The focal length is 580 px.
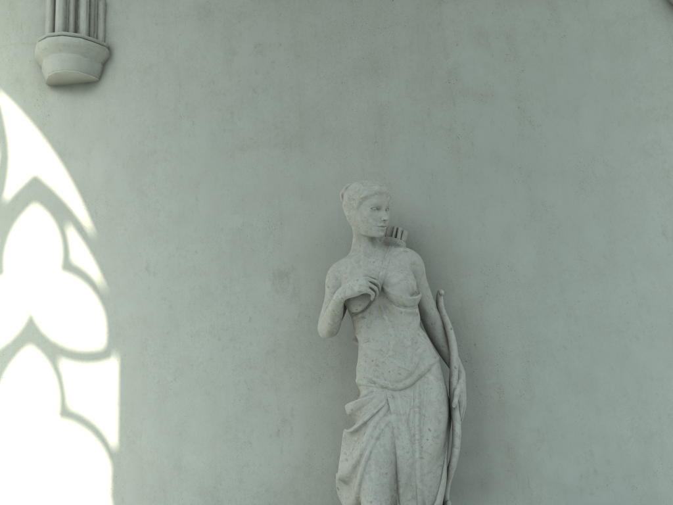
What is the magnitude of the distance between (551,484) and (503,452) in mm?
345

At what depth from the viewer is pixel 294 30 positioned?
4309 millimetres

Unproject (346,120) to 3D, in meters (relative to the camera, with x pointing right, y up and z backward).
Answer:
(0.07, 0.94, -4.16)

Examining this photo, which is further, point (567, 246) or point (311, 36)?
point (311, 36)

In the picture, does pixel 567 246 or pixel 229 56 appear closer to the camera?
pixel 567 246

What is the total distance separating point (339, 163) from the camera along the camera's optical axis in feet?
13.5

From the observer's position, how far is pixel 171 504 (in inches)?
151

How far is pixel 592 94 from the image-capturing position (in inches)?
158

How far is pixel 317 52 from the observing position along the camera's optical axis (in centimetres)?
426

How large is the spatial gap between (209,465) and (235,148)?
2.19 metres

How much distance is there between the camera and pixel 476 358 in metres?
3.80

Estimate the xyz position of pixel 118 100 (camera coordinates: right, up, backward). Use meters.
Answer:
(-1.63, 1.13, -4.36)

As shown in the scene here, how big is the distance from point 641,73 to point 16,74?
458cm

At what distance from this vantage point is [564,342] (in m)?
3.76

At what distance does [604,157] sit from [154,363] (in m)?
3.36

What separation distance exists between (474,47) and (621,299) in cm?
200

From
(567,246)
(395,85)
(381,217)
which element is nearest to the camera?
(381,217)

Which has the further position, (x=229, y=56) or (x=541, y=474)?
(x=229, y=56)

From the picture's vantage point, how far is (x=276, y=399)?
388cm

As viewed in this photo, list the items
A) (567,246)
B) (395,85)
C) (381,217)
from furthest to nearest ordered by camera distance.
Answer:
(395,85) > (567,246) > (381,217)

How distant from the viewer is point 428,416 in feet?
10.7

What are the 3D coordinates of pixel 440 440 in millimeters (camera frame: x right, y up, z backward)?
(584, -1051, -3265)

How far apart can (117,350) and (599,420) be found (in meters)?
3.22
